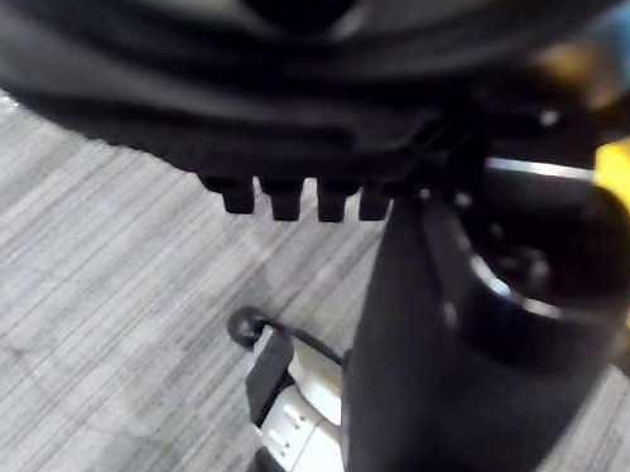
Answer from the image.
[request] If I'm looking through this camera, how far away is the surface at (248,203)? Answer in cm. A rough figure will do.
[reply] 15
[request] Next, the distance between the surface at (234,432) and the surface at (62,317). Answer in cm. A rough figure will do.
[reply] 31
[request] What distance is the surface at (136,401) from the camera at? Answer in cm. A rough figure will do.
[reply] 56
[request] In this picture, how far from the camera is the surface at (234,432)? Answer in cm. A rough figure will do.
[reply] 56
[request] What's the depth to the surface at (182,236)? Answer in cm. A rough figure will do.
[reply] 61
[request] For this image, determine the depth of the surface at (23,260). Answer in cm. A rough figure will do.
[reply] 57
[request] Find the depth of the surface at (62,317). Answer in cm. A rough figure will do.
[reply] 56
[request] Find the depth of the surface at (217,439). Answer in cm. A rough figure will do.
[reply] 55
